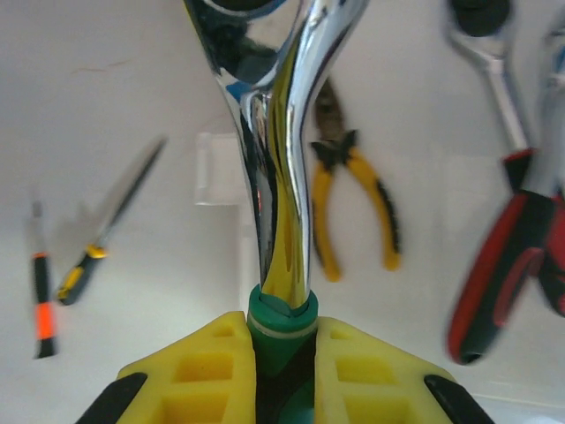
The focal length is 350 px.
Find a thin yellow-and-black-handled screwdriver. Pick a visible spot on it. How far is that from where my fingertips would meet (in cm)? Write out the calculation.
Where the fingertips would meet: at (285, 336), depth ~ 9.4 cm
Thin yellow-and-black-handled screwdriver: at (77, 278), depth ~ 30.0 cm
Forward = object depth - fingertip depth = 30.0 - 9.4 = 20.6 cm
Right of the fingertips ~ -17.8 cm
Down from the fingertips ~ 2.4 cm
Total distance = sqrt(forward**2 + right**2 + down**2) = sqrt(20.6**2 + (-17.8)**2 + 2.4**2) = 27.3 cm
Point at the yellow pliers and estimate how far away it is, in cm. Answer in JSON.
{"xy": [336, 147], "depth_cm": 23.7}
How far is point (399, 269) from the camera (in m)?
0.23
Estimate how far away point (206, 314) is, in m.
0.27
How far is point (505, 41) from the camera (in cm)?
14.2
